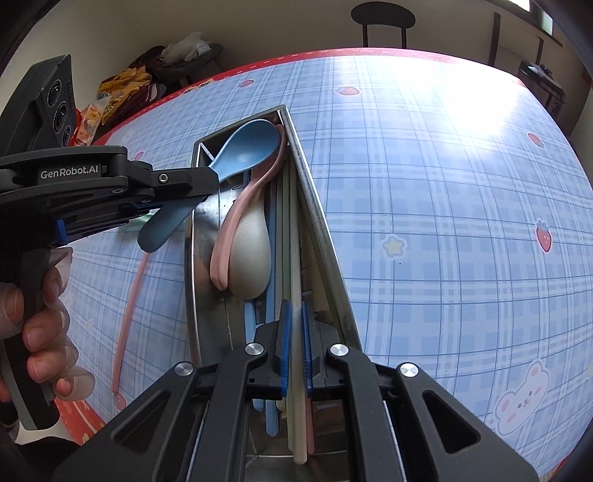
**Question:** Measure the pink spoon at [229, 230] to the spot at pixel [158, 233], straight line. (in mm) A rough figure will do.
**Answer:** 50 millimeters

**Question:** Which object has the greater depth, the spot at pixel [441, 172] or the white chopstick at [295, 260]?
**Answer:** the spot at pixel [441, 172]

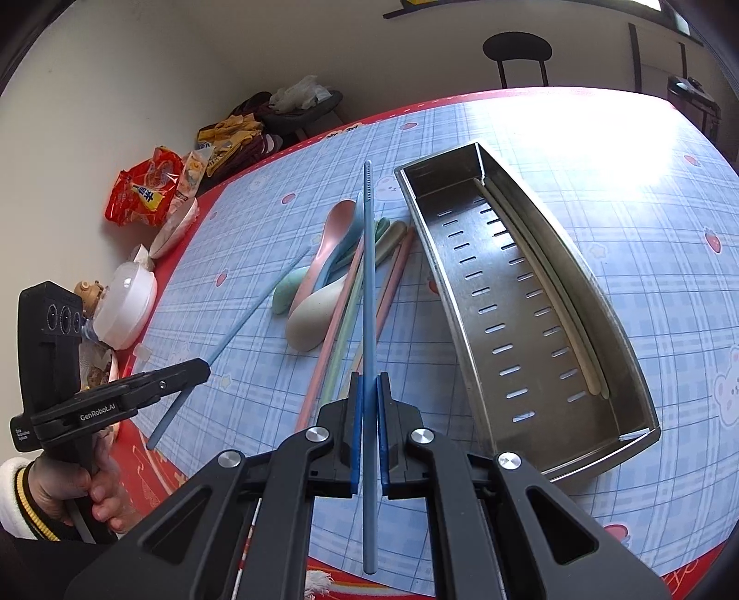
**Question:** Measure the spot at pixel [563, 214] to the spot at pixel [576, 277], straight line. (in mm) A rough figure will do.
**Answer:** 93 millimeters

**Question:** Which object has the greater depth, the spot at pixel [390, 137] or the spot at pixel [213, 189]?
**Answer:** the spot at pixel [213, 189]

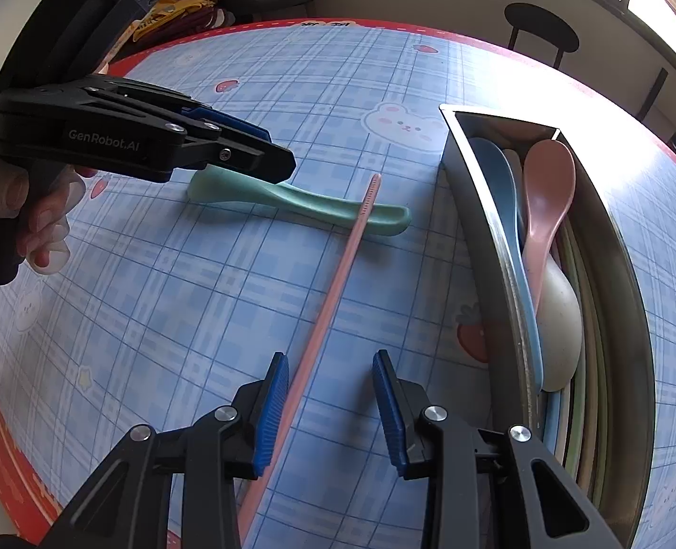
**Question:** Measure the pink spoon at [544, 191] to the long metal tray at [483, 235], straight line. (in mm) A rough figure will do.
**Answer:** 68 millimeters

